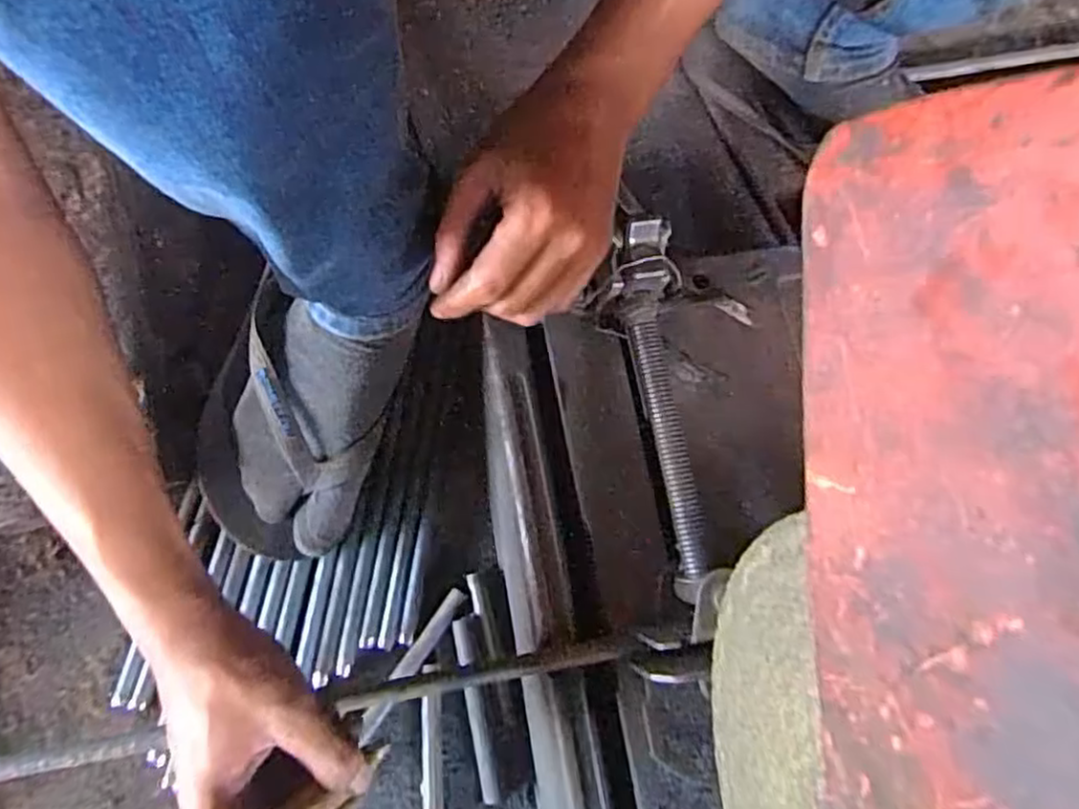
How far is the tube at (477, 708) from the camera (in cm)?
44.4
